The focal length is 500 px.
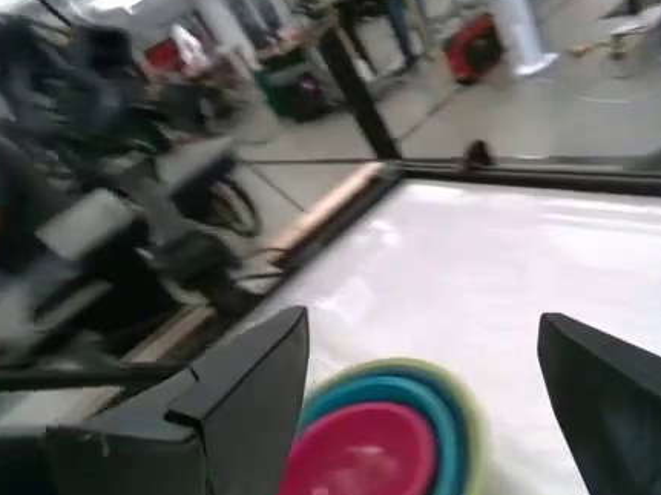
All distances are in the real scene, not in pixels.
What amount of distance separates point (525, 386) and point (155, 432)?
404mm

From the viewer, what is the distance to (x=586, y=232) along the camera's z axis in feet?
1.710

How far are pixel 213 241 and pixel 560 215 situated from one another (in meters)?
0.468

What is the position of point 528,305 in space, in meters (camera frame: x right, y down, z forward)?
(0.198, 0.058, 0.482)

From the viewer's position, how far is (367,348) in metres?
0.574

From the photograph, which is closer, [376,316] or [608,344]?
[608,344]

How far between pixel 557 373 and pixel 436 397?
10.75 inches

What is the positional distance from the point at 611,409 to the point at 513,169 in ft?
2.176

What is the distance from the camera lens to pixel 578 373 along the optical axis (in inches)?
3.32

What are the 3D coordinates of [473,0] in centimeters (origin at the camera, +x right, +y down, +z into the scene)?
(106.5, -184.2, 359.8)

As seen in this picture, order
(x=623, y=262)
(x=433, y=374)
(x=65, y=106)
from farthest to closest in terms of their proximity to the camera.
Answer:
(x=65, y=106) > (x=623, y=262) > (x=433, y=374)

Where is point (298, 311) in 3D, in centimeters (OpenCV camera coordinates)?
(-0.6, 1.3, 10.2)

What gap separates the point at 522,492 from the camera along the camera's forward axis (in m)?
0.334

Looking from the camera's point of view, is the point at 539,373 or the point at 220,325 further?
the point at 220,325

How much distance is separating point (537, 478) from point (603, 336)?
308mm

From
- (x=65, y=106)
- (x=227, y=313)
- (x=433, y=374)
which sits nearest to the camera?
(x=433, y=374)

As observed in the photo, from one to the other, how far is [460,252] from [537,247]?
10.6 cm

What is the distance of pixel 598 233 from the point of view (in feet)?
1.672

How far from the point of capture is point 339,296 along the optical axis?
0.709 meters

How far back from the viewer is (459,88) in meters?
3.660

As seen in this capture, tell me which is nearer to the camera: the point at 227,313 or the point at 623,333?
the point at 623,333

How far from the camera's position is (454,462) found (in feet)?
0.966

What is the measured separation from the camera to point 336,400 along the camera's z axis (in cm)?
40.5
